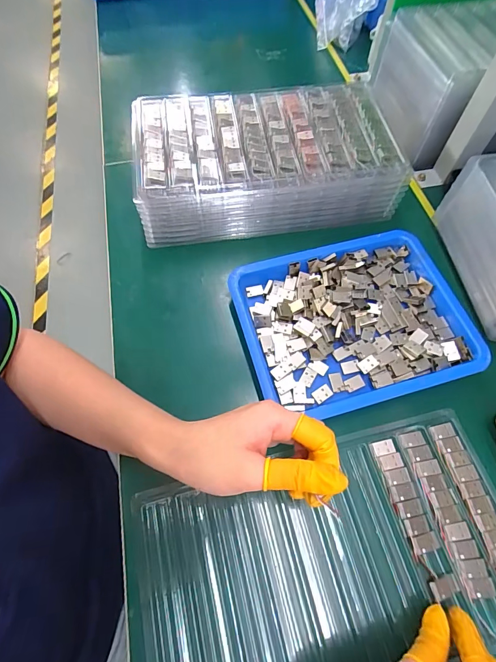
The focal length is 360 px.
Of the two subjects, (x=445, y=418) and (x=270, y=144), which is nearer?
(x=445, y=418)

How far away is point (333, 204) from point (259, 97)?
0.535 ft

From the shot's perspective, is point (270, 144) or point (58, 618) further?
point (270, 144)

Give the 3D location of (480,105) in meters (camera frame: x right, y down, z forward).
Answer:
(0.250, -0.243, 0.383)

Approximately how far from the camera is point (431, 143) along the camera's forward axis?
450mm

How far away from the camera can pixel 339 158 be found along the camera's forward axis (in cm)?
38.8

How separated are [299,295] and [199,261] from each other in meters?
0.13

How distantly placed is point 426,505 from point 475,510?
38 mm

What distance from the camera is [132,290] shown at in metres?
0.40

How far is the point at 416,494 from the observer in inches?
11.86

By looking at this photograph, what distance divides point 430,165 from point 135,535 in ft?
1.77

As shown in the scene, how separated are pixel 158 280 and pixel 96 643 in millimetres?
376

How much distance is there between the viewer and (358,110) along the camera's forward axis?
1.378 feet

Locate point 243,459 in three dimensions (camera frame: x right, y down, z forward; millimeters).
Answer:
(-3, 81, 228)

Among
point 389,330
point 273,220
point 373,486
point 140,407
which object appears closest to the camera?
point 140,407

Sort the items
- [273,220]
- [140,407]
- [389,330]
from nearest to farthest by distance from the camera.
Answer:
[140,407], [389,330], [273,220]

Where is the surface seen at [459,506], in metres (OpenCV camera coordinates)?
(0.173, 0.143, 0.298)

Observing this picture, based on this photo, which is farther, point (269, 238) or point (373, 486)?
point (269, 238)

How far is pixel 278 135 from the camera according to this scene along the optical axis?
405 mm

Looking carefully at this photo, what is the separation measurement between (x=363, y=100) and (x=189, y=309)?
1.073 feet

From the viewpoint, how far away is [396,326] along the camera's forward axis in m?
0.36

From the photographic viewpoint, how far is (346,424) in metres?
0.34

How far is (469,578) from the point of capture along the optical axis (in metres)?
0.28
